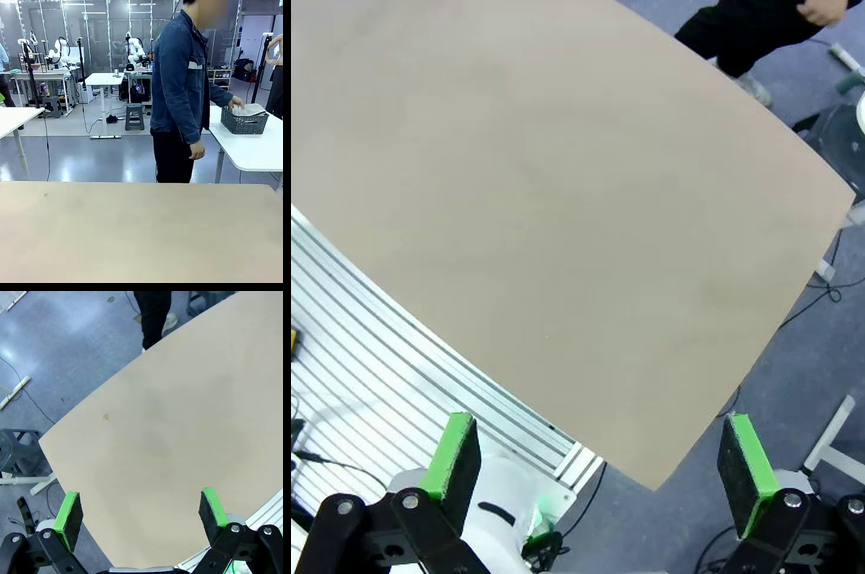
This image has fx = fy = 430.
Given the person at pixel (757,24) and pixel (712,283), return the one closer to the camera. pixel (712,283)
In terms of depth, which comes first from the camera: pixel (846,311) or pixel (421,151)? pixel (421,151)
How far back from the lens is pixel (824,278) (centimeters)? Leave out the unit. 154.1
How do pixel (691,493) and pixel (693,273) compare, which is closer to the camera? pixel (693,273)
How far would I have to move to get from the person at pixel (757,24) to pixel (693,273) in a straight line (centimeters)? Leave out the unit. 75.9
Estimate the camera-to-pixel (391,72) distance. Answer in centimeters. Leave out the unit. 60.6
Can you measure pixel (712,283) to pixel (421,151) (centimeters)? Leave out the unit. 47.7
